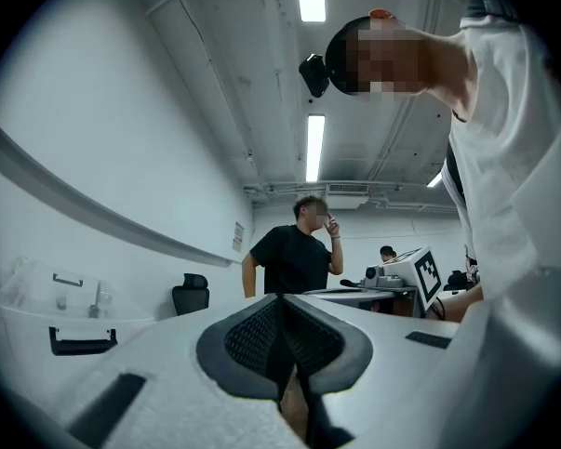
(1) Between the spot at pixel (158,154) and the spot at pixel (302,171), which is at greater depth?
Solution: The spot at pixel (302,171).
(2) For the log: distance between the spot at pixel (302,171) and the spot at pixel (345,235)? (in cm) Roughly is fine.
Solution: Approx. 170 centimetres.
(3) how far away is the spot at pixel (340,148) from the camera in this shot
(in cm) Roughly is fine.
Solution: Approx. 227 centimetres.
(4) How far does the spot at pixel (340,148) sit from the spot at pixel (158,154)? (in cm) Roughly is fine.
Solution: Approx. 265 centimetres.
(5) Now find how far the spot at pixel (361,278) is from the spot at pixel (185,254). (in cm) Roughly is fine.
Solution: Approx. 316 centimetres.
